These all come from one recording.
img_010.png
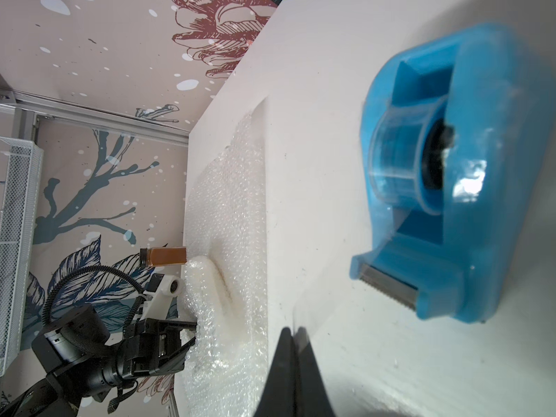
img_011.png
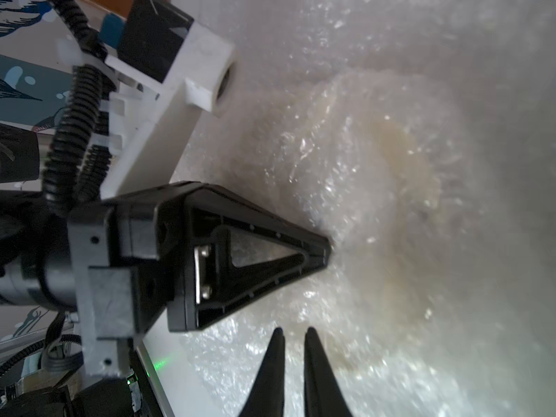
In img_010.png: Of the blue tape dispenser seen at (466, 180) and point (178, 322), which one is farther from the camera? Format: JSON {"result": "point (178, 322)"}
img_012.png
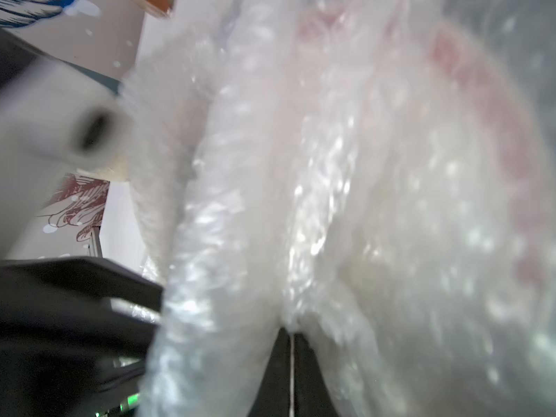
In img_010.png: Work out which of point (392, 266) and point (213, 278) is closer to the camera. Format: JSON {"result": "point (392, 266)"}
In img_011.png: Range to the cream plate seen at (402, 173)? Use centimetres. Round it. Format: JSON {"result_cm": 10}
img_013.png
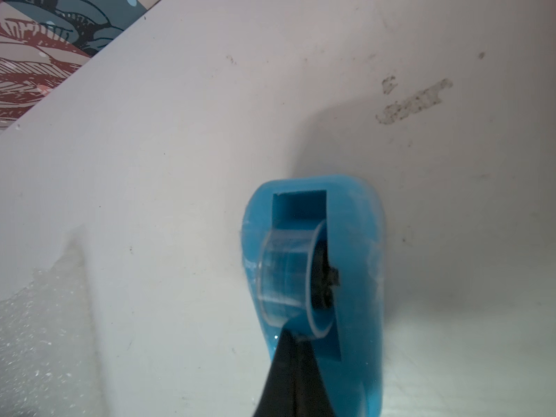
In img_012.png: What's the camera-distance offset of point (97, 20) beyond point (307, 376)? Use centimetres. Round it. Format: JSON {"result_cm": 28}
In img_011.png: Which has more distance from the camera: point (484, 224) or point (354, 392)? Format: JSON {"result": "point (354, 392)"}
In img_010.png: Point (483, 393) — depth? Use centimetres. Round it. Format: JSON {"result_cm": 9}
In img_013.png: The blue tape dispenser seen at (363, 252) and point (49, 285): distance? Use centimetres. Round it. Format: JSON {"result_cm": 30}
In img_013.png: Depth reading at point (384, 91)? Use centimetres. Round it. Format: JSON {"result_cm": 11}
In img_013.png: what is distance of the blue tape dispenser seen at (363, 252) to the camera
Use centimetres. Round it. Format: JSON {"result_cm": 8}
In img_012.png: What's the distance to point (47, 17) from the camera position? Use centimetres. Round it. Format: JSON {"result_cm": 33}
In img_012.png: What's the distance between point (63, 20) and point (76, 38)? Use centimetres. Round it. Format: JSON {"result_cm": 2}
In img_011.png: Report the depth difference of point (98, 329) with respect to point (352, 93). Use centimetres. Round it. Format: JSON {"result_cm": -2}
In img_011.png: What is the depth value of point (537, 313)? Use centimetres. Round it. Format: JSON {"result_cm": 9}
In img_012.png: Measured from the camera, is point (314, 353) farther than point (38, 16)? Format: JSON {"result": false}
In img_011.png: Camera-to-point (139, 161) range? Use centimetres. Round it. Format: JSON {"result_cm": 11}
